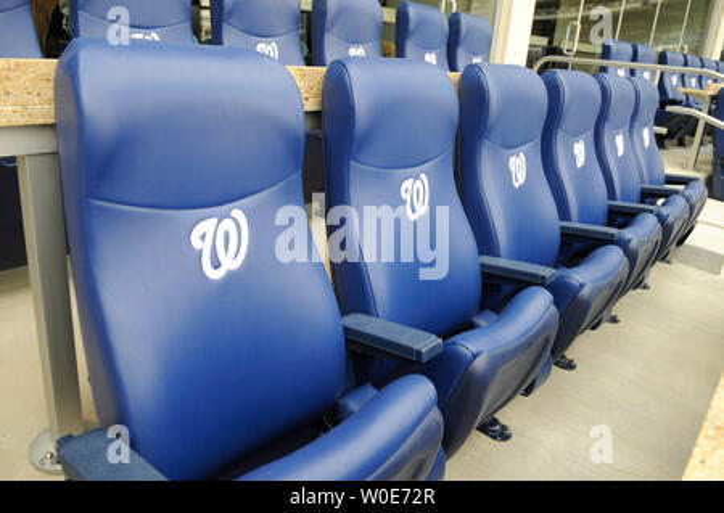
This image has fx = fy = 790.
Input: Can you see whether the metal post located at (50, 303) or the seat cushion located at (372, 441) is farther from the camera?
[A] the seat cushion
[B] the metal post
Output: [B]
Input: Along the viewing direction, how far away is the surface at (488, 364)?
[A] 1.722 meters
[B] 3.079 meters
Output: [A]
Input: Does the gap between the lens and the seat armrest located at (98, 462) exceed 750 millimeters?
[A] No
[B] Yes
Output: [B]
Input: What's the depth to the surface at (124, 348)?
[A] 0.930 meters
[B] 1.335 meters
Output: [B]
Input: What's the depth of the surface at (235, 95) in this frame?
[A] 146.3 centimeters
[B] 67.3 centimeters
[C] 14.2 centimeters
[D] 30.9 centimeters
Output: [A]
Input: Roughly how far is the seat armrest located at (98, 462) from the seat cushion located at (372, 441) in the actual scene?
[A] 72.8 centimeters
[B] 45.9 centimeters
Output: [B]
